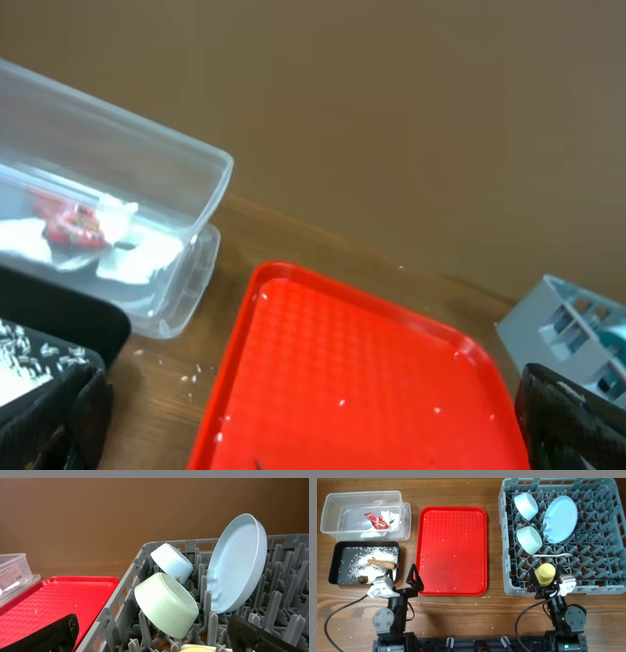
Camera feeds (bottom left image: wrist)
1. Where along the depth axis is the plate at (239, 561), counting from the camera?
About 301 mm.
2. What's the spatial distance between the plate at (239, 561) and the spot at pixel (209, 502)?
About 295 mm.
3. the depth at the spot at pixel (301, 573)?
About 329 mm.
4. Guess how far the spot at pixel (209, 502) is from the lens.
About 518 mm.
